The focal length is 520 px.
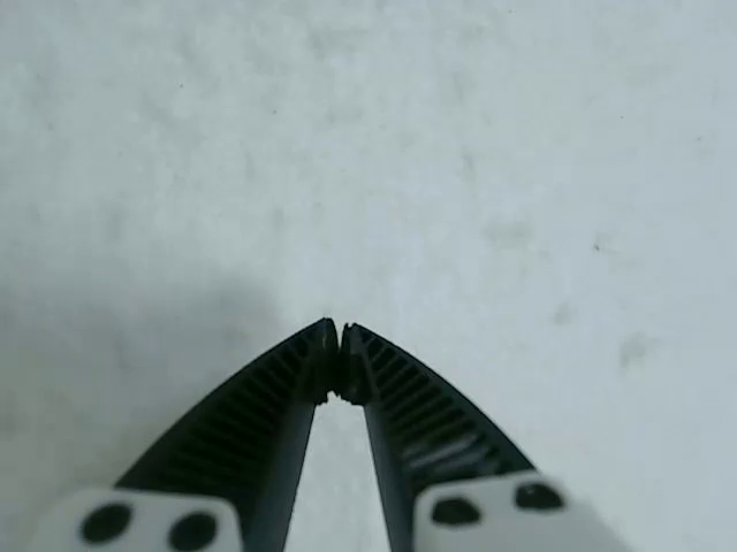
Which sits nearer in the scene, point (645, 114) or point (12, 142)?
point (12, 142)

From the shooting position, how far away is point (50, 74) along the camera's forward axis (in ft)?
0.51

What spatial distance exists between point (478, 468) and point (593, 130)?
0.18 m

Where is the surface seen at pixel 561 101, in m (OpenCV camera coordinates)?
(0.076, -0.075, 0.223)

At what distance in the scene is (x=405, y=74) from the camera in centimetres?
19.8

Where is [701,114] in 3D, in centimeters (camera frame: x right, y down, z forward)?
(14.7, -7.5, 24.0)

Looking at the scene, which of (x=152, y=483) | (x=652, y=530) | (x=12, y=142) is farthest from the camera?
(x=652, y=530)

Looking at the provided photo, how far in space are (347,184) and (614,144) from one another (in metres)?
0.12

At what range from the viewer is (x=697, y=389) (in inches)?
8.83

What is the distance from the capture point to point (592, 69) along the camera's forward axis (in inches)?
8.98

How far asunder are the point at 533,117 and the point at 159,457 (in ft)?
0.63

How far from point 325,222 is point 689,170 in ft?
0.56

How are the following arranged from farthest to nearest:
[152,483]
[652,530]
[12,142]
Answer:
[652,530], [12,142], [152,483]

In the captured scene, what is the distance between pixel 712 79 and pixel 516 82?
0.11 m

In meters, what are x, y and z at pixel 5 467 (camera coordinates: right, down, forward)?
(-0.105, 0.053, 0.143)

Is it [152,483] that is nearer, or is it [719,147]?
[152,483]

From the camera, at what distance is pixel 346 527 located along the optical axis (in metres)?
0.18

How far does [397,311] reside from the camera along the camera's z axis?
7.44 inches

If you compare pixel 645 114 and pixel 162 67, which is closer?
pixel 162 67

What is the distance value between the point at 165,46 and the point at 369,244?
9.2cm

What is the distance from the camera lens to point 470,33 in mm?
206

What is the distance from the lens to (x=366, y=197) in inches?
7.43

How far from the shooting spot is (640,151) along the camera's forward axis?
0.23 metres
